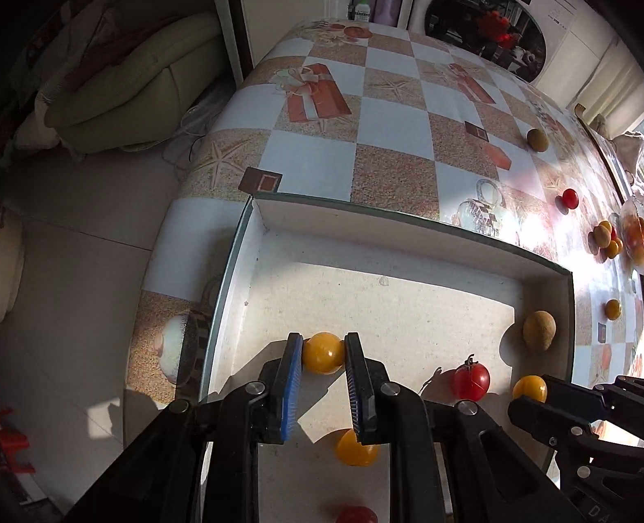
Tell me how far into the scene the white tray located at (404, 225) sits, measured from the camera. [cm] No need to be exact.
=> About 12 cm.
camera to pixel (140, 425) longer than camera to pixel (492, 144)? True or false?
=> False.
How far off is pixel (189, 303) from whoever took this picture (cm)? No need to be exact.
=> About 13 cm.
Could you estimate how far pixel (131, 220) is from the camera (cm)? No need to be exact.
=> About 79 cm.
